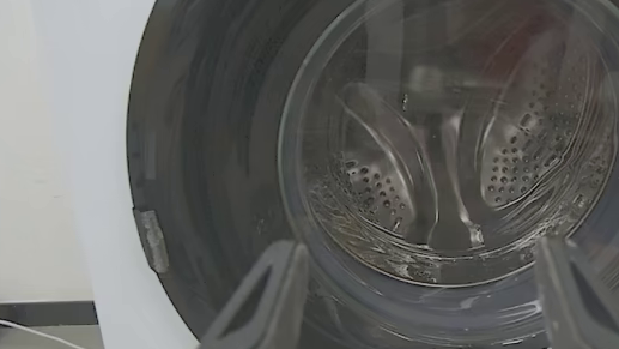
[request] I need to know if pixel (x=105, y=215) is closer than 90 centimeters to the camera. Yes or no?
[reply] Yes
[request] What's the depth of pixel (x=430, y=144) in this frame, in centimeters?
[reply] 47.9
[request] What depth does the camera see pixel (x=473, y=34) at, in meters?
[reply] 0.430
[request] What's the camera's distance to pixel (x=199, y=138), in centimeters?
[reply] 42.3
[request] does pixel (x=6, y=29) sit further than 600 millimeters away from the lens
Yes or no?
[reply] Yes
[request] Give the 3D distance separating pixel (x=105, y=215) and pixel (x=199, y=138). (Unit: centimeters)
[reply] 10.2
